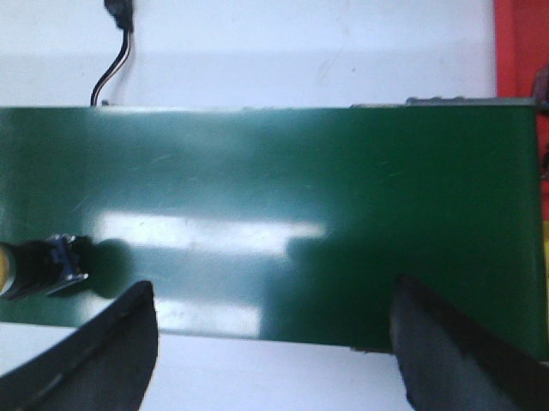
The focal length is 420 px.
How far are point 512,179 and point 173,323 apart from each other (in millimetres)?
219

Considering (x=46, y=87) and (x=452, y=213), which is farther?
(x=46, y=87)

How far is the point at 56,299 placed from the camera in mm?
268

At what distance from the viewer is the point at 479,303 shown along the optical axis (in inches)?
9.52

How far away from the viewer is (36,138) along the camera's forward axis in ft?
0.929

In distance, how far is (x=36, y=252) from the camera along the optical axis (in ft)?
0.792

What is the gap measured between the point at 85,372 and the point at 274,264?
0.610ft

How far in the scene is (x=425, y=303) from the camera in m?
0.096

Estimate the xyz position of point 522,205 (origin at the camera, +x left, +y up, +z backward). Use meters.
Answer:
(-0.145, -0.005, -0.247)

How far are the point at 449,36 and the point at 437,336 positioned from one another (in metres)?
0.312

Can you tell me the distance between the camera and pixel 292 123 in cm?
26.7

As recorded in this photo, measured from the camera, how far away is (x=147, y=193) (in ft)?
0.888

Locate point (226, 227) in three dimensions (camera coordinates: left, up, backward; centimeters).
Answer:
(2.9, -2.0, -26.3)

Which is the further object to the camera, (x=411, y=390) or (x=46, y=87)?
(x=46, y=87)

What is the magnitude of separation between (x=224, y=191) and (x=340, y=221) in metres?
0.074

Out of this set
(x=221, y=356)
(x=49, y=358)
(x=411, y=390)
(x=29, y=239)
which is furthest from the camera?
(x=221, y=356)

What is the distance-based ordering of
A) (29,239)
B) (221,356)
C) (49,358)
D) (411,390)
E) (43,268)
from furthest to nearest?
1. (221,356)
2. (29,239)
3. (43,268)
4. (411,390)
5. (49,358)

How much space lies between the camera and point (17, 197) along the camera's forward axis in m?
0.279

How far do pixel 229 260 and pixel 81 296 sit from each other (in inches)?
3.79

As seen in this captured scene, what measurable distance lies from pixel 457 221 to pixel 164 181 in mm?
181

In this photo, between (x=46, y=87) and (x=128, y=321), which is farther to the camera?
(x=46, y=87)

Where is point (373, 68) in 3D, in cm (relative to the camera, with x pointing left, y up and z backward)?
(-8.1, 10.1, -33.9)

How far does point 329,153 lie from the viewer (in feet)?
0.859
